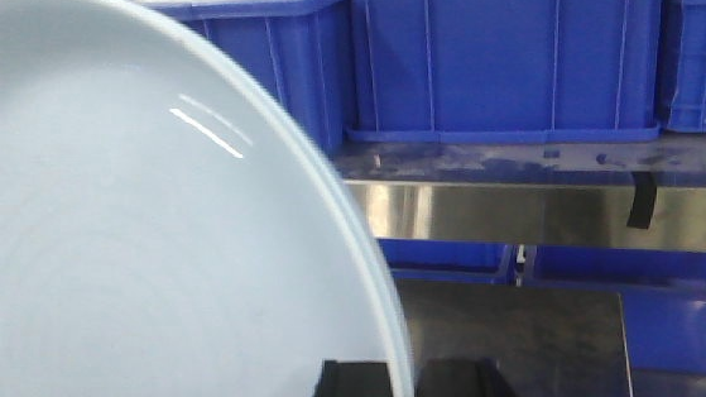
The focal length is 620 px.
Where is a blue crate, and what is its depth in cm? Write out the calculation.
Location: (526, 58)
Endpoints: (355, 56), (656, 52)
Size in the image = √((656 - 355)² + (56 - 52)²) = 301 px
True size ≈ 32.8 cm
Depth = focal length × true size / size in the image = 620 × 32.8 / 301 = 67.6 cm
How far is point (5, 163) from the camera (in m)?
0.179
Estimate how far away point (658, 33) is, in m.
0.663
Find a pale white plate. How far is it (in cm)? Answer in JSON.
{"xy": [190, 256], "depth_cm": 16.8}
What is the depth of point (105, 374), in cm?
18.3
